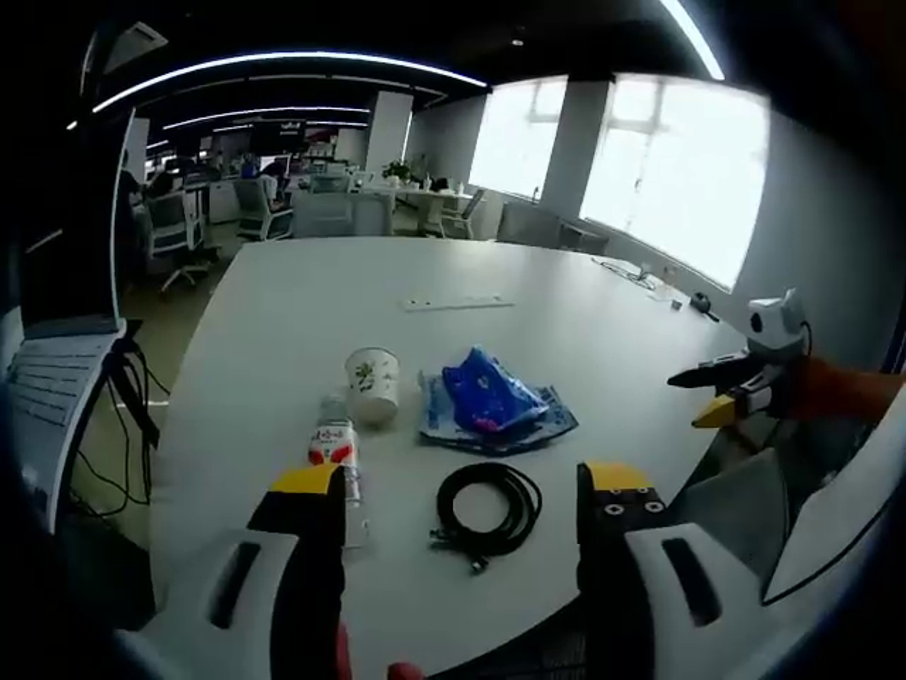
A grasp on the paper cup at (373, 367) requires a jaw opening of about 6 cm.
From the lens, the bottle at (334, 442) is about 25 cm away.
